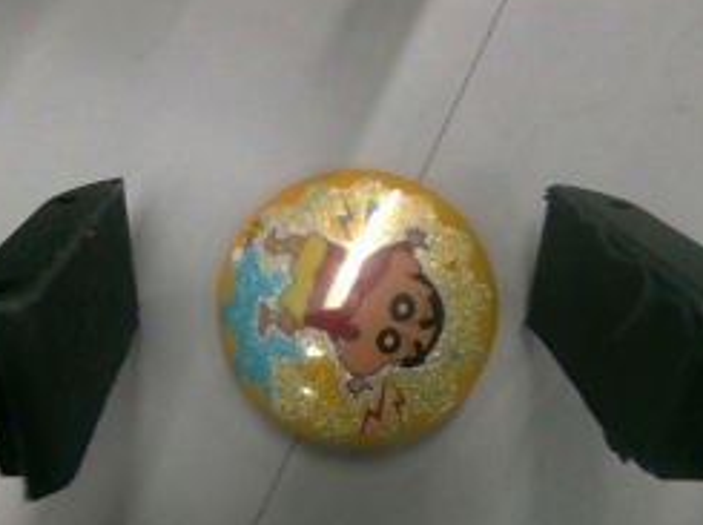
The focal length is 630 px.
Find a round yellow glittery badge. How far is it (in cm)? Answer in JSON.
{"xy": [357, 296], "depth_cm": 9.6}
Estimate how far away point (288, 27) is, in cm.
11.0
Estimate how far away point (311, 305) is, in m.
0.10
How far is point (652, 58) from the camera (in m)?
0.11
